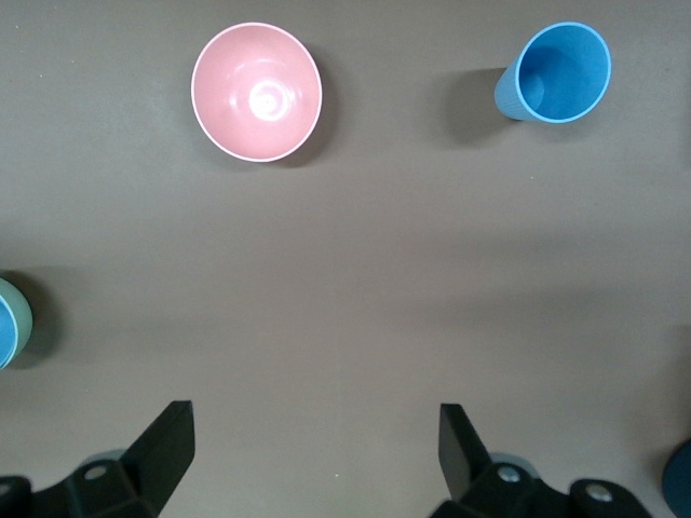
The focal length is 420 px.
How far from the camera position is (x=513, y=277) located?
0.513 metres

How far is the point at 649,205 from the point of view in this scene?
0.488m

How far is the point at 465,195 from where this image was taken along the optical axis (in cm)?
49.3

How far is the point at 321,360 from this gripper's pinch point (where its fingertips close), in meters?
0.389

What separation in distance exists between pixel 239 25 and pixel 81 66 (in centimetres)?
20.7

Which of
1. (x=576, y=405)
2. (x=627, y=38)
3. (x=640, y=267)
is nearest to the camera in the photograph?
(x=627, y=38)

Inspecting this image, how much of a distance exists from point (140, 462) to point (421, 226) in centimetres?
42.7

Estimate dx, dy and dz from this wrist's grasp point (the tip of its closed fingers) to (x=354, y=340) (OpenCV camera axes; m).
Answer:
(0.019, 0.043, 0.374)

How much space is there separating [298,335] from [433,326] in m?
0.173

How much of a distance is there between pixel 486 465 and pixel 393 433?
0.489 m

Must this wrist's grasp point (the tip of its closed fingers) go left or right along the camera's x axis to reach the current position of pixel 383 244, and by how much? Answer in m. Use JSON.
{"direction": "right", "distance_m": 0.054}

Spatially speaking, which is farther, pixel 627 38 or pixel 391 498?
pixel 391 498

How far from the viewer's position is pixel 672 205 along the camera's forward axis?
48.7 centimetres

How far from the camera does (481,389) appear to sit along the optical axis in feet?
1.794

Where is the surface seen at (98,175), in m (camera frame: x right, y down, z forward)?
(-0.303, -0.104, 0.503)

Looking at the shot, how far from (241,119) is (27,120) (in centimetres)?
26.1

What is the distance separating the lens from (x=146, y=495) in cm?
11.4

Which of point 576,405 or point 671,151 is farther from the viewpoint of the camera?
point 576,405

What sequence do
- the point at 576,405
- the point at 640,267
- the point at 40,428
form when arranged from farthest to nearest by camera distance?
the point at 40,428
the point at 576,405
the point at 640,267

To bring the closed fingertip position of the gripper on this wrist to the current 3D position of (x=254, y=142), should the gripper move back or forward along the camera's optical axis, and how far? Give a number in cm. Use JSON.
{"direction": "forward", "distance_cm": 30.5}

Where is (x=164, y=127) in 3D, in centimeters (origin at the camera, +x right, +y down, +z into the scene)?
(-21.6, -15.6, 48.8)

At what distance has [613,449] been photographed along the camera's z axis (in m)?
0.560

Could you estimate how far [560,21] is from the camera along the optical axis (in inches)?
17.68

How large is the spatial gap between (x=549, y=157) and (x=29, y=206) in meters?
0.631

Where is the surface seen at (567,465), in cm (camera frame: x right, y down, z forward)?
(30.1, 28.2, 56.8)

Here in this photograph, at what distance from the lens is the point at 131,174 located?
1.645ft
